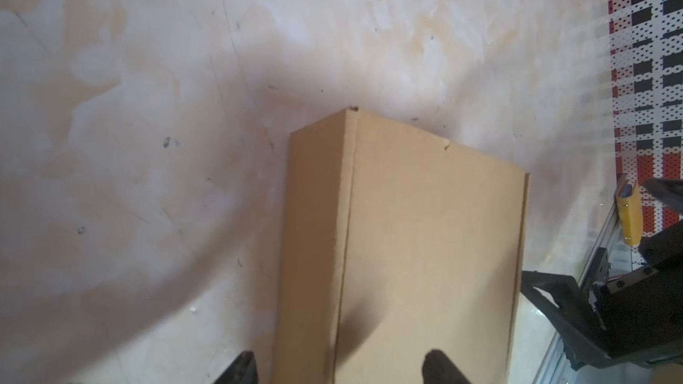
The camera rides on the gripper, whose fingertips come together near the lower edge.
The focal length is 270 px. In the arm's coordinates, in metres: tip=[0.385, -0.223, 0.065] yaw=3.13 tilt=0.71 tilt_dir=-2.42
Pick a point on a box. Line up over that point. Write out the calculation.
Box: at (405, 227)
Where the gripper would land: (328, 360)
Gap right in the picture ≈ 0.036 m
Gap up in the picture ≈ 0.045 m
Picture right, in the arm's axes = (cos(yaw), sin(yaw)) = (cos(3.13), sin(3.13)) = (-1.000, 0.012)
Picture up, in the arm's axes = (-sin(yaw), cos(yaw)) = (-0.012, -1.000)
Move = gap right × picture right + gap up × picture up = 0.036 × (-1.000, 0.012) + 0.045 × (-0.012, -1.000) = (-0.037, -0.045) m
Target = tip + move = (0.385, -0.223) + (-0.037, -0.045) = (0.348, -0.268) m
Distance to move = √((-0.037)² + (-0.045)²) = 0.058 m
Lined up before the move (within 0.02 m)? 0.058 ≥ 0.02, so no
